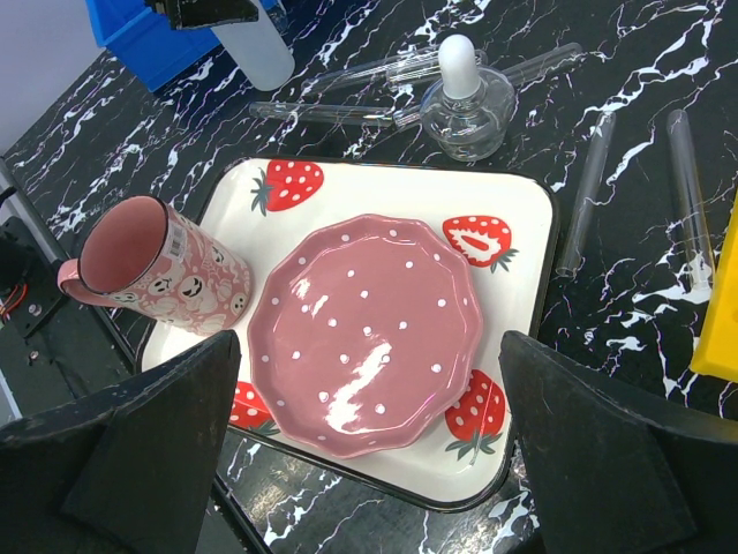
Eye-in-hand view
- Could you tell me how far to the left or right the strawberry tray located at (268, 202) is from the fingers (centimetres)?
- 10.6 cm left.
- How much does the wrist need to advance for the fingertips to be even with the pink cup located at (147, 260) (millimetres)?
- 142 mm.
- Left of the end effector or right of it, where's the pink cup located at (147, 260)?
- Left.
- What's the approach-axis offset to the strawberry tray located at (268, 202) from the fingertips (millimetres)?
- 283 mm.
